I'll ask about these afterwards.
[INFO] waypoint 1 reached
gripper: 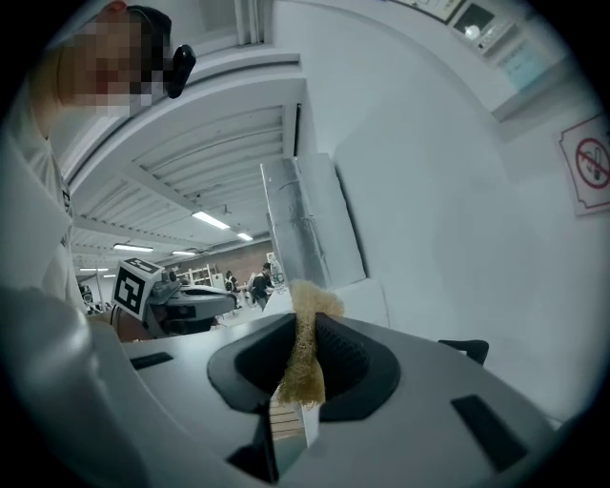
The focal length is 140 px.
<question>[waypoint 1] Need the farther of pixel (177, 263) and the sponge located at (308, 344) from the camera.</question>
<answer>pixel (177, 263)</answer>
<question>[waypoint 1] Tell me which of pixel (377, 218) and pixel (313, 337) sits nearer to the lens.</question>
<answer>pixel (313, 337)</answer>
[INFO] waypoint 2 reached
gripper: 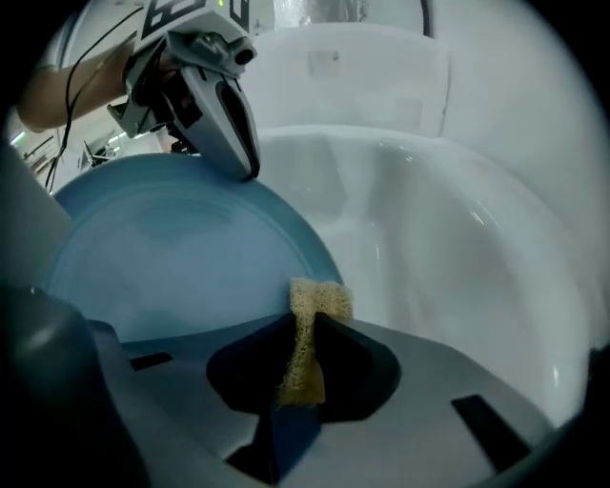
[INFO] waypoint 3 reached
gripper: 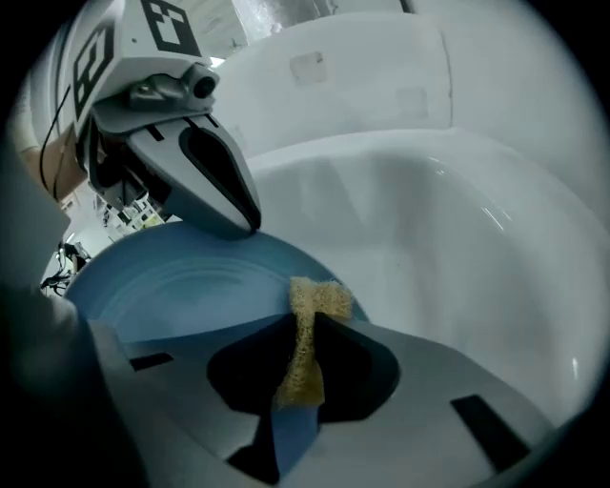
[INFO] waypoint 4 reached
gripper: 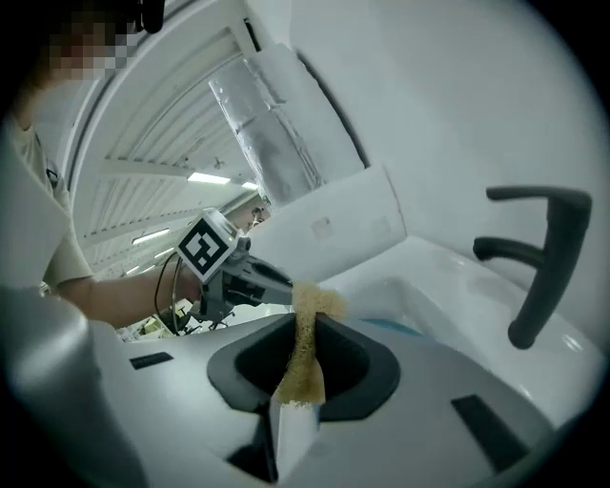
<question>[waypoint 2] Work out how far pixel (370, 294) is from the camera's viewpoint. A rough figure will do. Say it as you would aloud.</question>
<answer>one hundred forty millimetres</answer>
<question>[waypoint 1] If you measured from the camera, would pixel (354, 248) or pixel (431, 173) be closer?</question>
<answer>pixel (431, 173)</answer>
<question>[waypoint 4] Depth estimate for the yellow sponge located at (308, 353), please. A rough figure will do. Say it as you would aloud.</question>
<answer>ninety-two millimetres</answer>
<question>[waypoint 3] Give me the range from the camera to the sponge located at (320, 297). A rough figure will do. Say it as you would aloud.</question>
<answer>one hundred twenty-three millimetres</answer>
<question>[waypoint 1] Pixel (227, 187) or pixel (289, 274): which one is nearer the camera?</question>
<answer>pixel (289, 274)</answer>
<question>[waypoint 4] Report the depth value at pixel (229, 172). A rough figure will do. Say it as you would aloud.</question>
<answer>two thousand nine hundred seventy-nine millimetres</answer>
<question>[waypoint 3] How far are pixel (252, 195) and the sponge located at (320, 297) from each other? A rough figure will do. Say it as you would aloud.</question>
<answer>one hundred six millimetres</answer>
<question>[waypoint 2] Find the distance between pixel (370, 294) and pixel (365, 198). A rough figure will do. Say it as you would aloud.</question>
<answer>one hundred twenty-six millimetres</answer>
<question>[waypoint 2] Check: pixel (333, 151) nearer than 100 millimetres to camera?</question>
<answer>no</answer>
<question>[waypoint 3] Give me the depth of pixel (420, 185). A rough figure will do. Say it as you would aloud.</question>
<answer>one hundred fourteen millimetres</answer>
